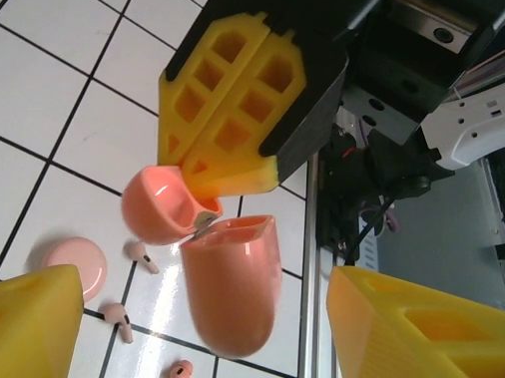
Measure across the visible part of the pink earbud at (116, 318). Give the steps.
Actual size ≈ 3.2 cm
Endpoints: (110, 304), (127, 342)
Size in the image = sqrt((127 - 110)^2 + (342 - 304)^2) = 42 px
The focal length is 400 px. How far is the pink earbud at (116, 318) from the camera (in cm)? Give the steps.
Depth = focal length * actual size / size in the image = 400 * 3.2 / 42 = 30.5 cm
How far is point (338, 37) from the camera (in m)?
0.12
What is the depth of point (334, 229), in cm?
49.7
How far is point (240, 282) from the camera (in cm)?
9.2
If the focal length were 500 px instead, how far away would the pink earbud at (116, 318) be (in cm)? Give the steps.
Depth = focal length * actual size / size in the image = 500 * 3.2 / 42 = 38.1 cm
